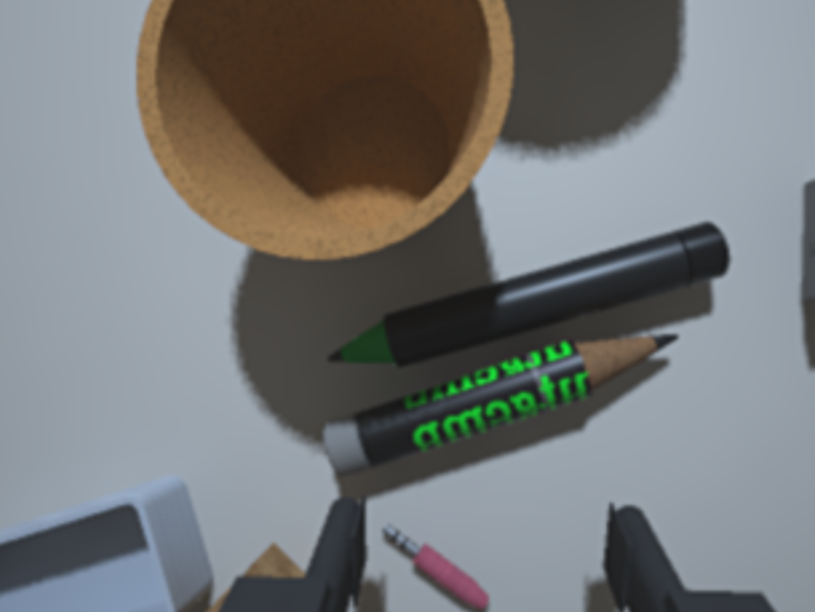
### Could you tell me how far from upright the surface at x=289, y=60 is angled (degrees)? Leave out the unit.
12

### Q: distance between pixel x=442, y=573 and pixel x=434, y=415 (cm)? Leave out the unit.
5.3

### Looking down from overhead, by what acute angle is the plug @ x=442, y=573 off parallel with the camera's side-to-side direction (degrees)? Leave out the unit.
35

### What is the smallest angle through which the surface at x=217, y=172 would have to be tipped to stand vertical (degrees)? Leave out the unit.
12

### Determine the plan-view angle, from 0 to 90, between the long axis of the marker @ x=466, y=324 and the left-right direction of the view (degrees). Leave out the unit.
16

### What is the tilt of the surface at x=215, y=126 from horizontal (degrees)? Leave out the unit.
78

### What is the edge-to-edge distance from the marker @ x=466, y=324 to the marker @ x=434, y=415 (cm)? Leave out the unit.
0.6

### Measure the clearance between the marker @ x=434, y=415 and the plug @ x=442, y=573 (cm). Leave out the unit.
2.0

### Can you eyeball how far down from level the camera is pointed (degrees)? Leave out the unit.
82

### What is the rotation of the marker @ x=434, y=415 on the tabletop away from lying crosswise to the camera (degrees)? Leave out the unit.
19

